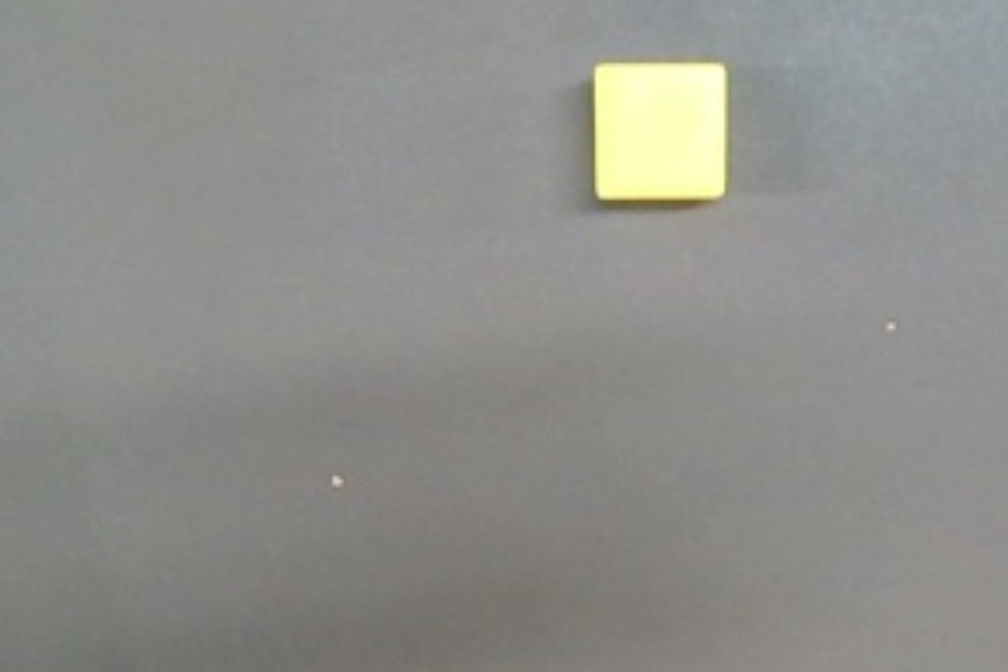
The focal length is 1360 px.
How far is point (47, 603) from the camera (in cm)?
59.5
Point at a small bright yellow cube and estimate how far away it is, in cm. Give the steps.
Location: (663, 110)
Edges: (661, 64), (661, 201)
Span in the image = 201 - 64 = 137 px
Actual span ≈ 5.0 cm
Distance = focal length × actual span / span in the image = 1360 × 5.0 / 137 = 49.6 cm
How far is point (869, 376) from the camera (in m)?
0.57
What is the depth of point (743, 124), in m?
0.55
